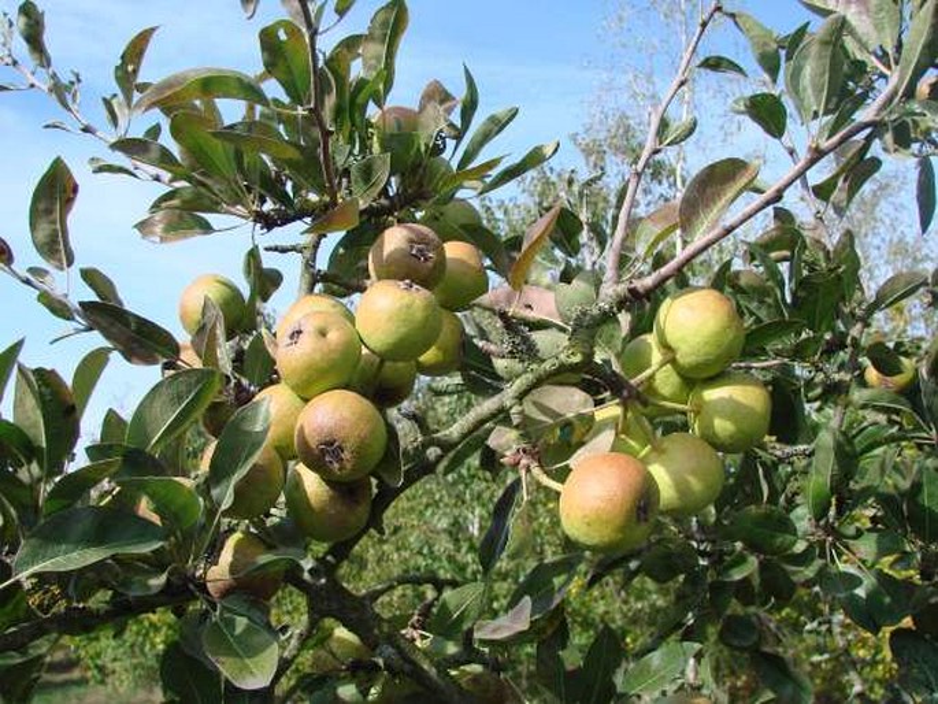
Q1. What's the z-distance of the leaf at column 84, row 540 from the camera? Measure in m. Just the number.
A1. 0.674

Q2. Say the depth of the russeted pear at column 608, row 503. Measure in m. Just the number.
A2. 0.716

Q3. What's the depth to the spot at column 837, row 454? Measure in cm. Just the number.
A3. 92.5

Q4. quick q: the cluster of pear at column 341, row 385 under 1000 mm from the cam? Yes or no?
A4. Yes

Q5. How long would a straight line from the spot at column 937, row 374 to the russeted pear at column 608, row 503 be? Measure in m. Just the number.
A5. 0.306

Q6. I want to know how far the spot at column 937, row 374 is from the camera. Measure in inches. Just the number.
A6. 36.5

